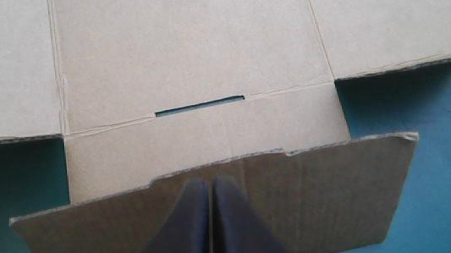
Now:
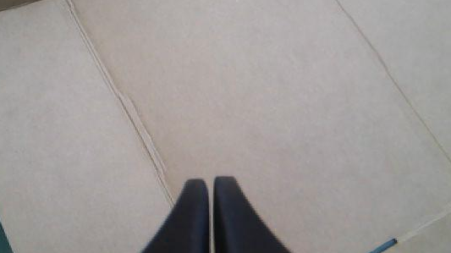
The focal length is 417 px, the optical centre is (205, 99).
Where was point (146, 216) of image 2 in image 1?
[126, 122]
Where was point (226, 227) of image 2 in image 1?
on the gripper
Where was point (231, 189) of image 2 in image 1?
on the gripper
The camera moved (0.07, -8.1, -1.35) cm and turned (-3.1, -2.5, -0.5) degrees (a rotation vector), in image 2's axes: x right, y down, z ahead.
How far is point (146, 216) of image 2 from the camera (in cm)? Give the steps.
In image 1: (126, 122)
Lens distortion: small
Corrected for the turn = (126, 122) rotated by (3.1, 2.5, 0.5) degrees = (145, 99)
Shift in y = 99 - 216 = -117 px
Pixels from centre = 99 - 99 = 0 px
Depth = (focal length * move down - pixels from centre * move ahead) / shift = (417 * (-8.1) - 0 * (-1.35)) / (-117) = (-3377.7 - 0) / (-117) = -3377.7 / (-117) = 28.9 cm
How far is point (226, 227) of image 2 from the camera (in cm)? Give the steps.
In image 1: it moves with the camera, so can't triangulate
Depth by eye ≈ 8.8 cm
